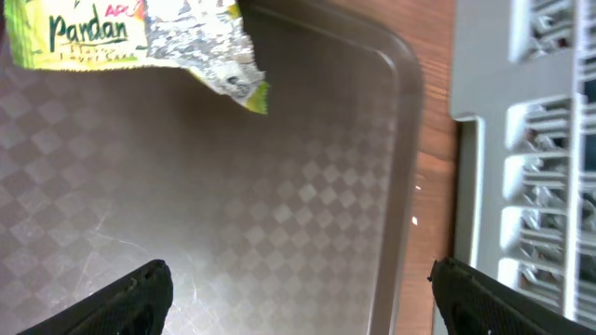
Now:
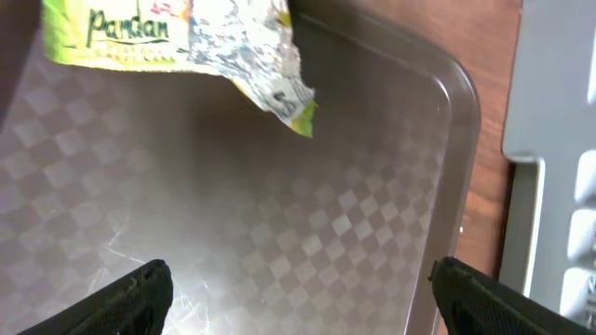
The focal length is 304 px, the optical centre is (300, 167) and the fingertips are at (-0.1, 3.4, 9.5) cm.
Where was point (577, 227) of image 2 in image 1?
[510, 171]
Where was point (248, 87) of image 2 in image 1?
[204, 75]
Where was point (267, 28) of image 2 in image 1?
[219, 20]
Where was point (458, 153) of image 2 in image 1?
[407, 119]
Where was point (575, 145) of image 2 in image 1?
[504, 100]
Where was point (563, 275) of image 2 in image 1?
[501, 212]
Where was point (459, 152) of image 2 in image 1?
[408, 118]
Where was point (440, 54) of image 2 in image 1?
[382, 30]
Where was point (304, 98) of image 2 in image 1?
[256, 79]
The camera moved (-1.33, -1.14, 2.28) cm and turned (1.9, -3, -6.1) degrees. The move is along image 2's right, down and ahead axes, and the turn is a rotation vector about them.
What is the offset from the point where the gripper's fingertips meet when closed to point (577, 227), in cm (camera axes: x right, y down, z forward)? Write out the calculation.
Match in image 1: (510, 171)
Lens distortion: small
With the camera's turn undone = (510, 171) rotated by (-1.9, 3, 6.1) degrees = (533, 206)
Parallax in x = 533 - 577 = -44 px
Pixels from centre = 533 - 300 = 233 px
Depth = (focal length · move right - pixels from centre · move ahead) / parallax = (304 · (-1.33) - 233 · 2.28) / (-44) = (-404.32 - 531.24) / (-44) = -935.56 / (-44) = 21.3 cm
Right of the camera ≈ 19.8 cm
Down from the camera ≈ 4.2 cm
Offset = (right, down, depth) - fingertips = (19.8, 4.2, 21.3) - (-0.1, 3.4, 9.5) = (19.9, 0.8, 11.8) cm
Between the fingers? no
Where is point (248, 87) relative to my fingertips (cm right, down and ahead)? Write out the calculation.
Match in image 1: (204, 75)
Lens distortion: small, but the parallax is too slight for a reliable depth
Depth by eye ≈ 14.3 cm
Right of the camera = (x - centre x) · depth / focal length = (248 - 300) · 14.3 / 304 = -2.4 cm
Down from the camera = (y - centre y) · depth / focal length = (87 - 167) · 14.3 / 304 = -3.8 cm
Offset = (right, down, depth) - fingertips = (-2.4, -3.8, 14.3) - (-0.1, 3.4, 9.5) = (-2.3, -7.2, 4.8) cm
Between the fingers? no
